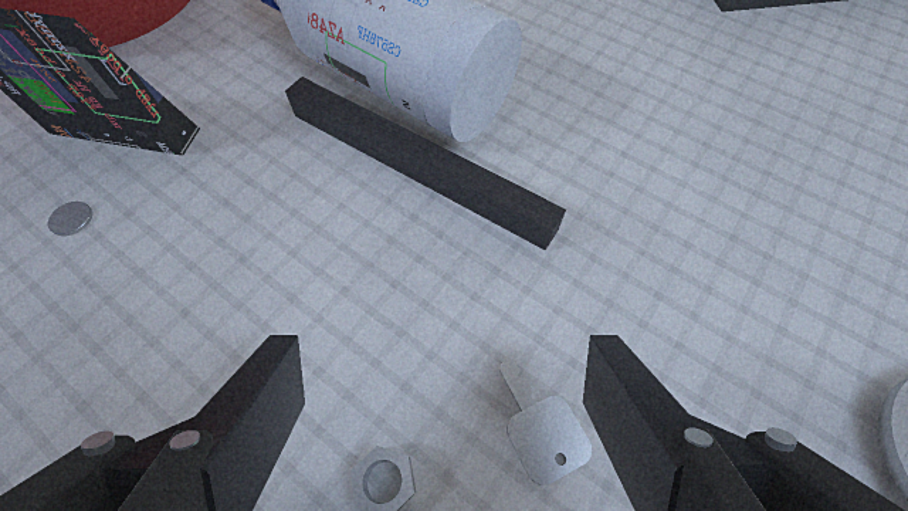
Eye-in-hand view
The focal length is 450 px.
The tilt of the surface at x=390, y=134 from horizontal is 0°.
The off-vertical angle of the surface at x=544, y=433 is 90°.
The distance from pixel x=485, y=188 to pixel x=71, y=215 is 19.0 cm.
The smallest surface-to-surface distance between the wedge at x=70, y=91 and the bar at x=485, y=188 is 4.9 cm.
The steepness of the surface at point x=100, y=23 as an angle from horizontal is 67°.
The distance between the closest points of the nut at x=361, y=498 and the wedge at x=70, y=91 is 17.4 cm.
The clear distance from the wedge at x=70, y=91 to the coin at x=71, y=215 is 3.6 cm.
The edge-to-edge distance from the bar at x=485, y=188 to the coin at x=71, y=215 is 10.4 cm.
